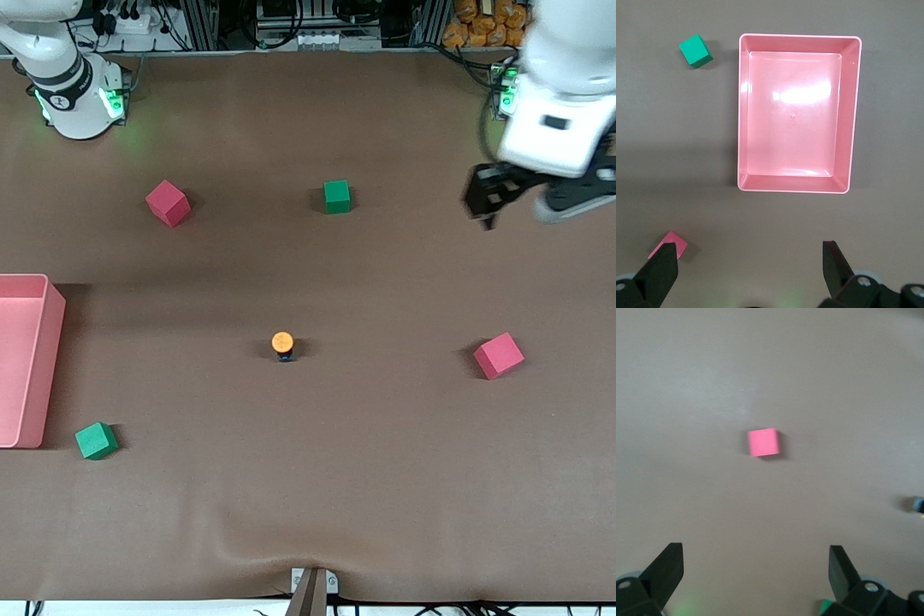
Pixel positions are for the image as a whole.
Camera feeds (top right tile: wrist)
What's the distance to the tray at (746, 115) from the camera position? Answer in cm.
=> 59.4 cm.
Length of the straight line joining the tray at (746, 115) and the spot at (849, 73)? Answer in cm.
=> 24.8 cm.
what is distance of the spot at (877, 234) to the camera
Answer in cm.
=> 66.0 cm.
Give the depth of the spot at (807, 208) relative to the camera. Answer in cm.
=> 64.9 cm.
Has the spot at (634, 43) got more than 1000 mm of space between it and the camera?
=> No.
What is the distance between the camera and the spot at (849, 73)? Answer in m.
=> 0.538 m.
